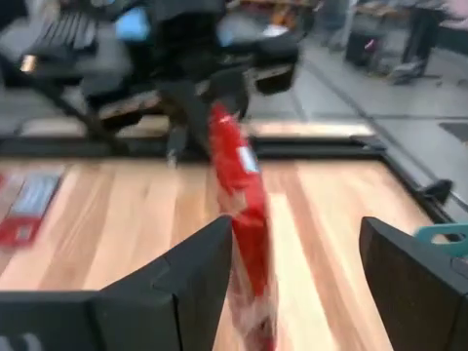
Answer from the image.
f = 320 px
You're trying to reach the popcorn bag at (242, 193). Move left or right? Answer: Pretty sure it's left.
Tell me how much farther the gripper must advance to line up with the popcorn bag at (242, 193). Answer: Still 28mm.
